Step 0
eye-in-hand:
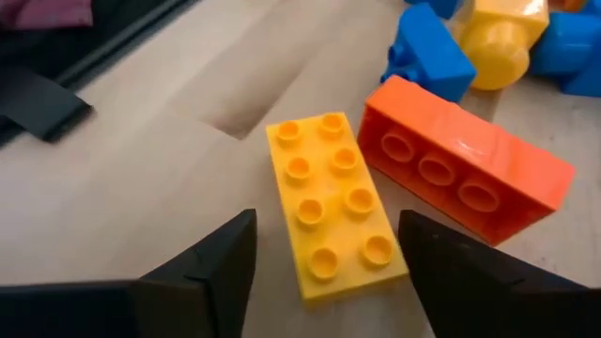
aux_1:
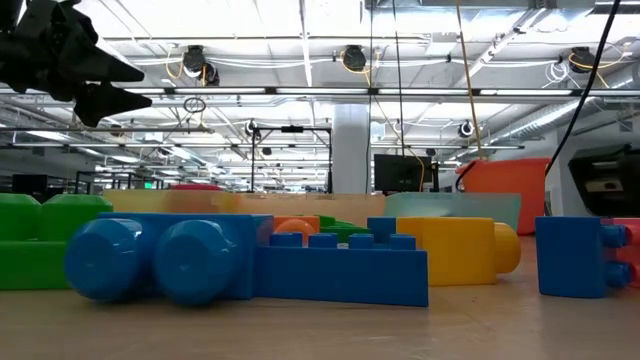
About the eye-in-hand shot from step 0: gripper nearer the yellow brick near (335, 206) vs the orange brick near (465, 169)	the yellow brick
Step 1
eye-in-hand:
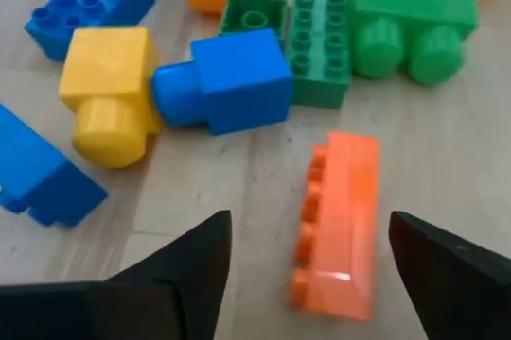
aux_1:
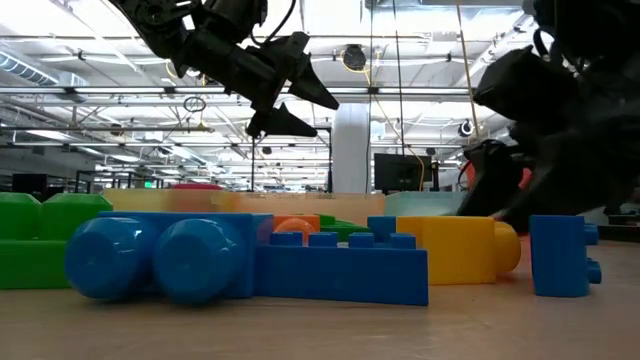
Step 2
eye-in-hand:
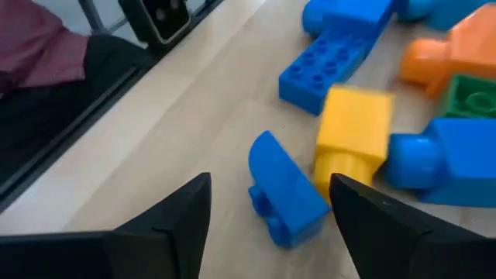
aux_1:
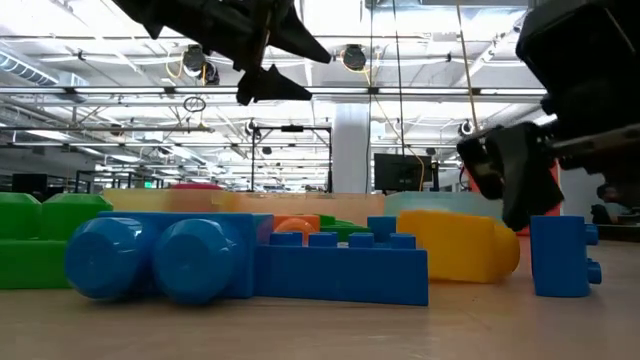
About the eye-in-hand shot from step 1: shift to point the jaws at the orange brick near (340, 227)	right: 0.3 inches, down: 0.0 inches
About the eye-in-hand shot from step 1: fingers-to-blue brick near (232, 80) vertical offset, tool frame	up: 1.8 inches
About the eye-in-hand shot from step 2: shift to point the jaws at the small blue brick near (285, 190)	right: 0.2 inches, down: 0.0 inches
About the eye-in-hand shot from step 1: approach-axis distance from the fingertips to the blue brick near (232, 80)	1.4 inches
